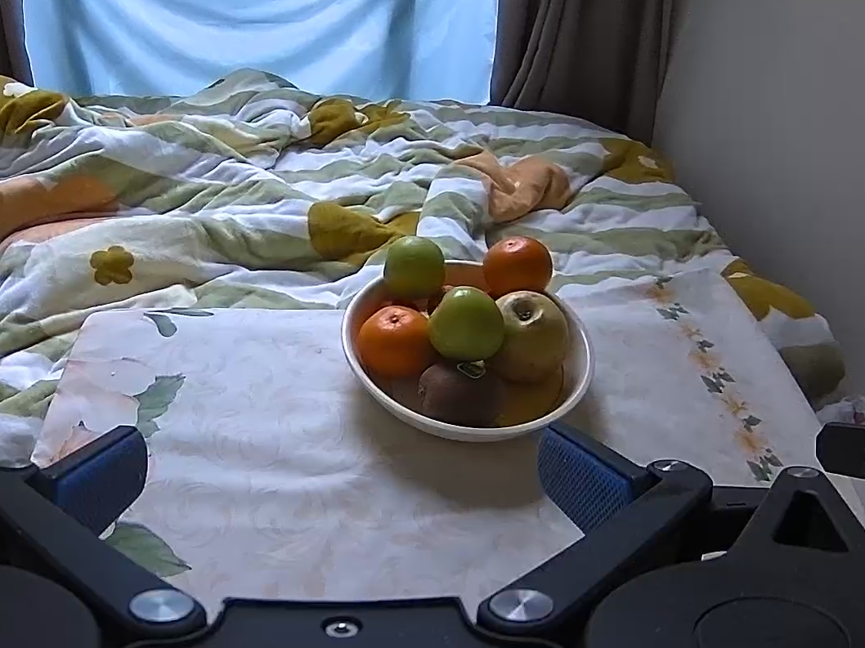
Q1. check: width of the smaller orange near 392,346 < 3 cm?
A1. No.

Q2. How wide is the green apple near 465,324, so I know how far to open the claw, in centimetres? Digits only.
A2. 5.3

